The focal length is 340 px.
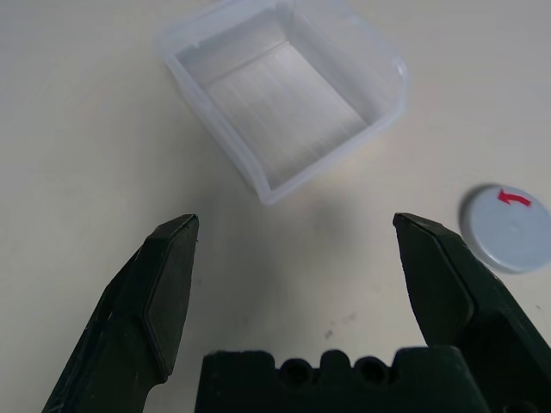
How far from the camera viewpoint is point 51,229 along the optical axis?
0.190 meters

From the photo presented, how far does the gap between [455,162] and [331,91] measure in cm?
9.4

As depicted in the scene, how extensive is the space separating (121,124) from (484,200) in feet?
0.760

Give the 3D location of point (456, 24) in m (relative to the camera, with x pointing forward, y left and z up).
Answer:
(0.261, -0.146, 0.142)

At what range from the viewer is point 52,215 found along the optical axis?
193 mm

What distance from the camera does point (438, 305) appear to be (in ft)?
0.295

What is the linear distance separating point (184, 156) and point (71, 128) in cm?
7.5

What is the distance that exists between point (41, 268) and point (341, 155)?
7.13 inches

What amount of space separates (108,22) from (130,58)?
3.9 cm

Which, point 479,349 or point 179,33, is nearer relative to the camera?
point 479,349

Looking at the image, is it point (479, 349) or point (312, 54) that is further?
point (312, 54)

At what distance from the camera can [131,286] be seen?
8.3cm

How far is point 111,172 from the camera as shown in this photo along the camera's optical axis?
0.669 ft

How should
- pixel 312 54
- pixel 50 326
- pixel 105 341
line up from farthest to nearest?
1. pixel 312 54
2. pixel 50 326
3. pixel 105 341

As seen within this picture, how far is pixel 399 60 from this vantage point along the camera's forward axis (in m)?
0.244

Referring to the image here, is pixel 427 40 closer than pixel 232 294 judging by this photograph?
No

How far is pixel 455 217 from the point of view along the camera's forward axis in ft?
0.670

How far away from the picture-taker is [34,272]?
0.594 feet

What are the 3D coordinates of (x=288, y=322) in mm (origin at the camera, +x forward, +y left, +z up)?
(177, -10, -61)

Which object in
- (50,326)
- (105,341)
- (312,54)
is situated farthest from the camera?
(312,54)

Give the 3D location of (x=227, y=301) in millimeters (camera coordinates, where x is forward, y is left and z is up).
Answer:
(180, 22, -51)

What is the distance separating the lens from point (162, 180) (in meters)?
0.204

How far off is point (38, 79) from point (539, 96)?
1.145 ft
